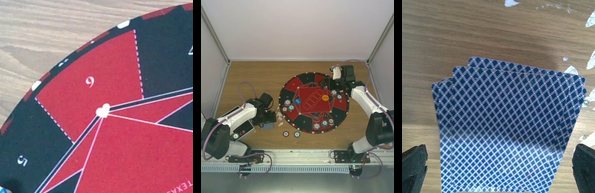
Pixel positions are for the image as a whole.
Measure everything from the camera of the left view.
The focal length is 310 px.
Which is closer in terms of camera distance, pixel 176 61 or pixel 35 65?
pixel 176 61

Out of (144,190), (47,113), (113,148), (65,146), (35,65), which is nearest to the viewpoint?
(144,190)

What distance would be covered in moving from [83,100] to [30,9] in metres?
0.189

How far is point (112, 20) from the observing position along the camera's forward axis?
37.8 cm

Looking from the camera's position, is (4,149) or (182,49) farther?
(4,149)

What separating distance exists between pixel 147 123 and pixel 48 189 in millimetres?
123

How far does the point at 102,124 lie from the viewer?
0.320 metres

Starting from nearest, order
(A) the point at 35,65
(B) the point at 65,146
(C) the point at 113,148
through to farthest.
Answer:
(C) the point at 113,148 < (B) the point at 65,146 < (A) the point at 35,65

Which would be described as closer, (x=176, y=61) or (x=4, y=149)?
(x=176, y=61)

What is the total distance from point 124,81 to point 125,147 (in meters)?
0.073

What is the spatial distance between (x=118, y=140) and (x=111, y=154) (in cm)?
1.5

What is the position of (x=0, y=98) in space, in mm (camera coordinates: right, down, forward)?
(-120, 3, 423)

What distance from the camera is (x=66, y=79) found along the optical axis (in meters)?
0.373

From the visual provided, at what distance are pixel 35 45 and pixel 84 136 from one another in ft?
0.531

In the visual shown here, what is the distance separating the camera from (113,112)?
0.319m

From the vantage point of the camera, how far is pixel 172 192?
25.3 cm

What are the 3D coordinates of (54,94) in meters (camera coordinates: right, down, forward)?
(-0.047, -0.001, 0.372)

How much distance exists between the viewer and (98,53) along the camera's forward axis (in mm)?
364

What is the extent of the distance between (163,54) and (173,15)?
0.048 meters

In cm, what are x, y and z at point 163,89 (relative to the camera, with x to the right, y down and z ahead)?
(6.6, -0.7, 30.0)

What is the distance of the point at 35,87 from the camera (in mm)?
393

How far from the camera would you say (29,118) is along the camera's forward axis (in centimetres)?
37.7

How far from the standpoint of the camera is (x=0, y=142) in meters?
0.387
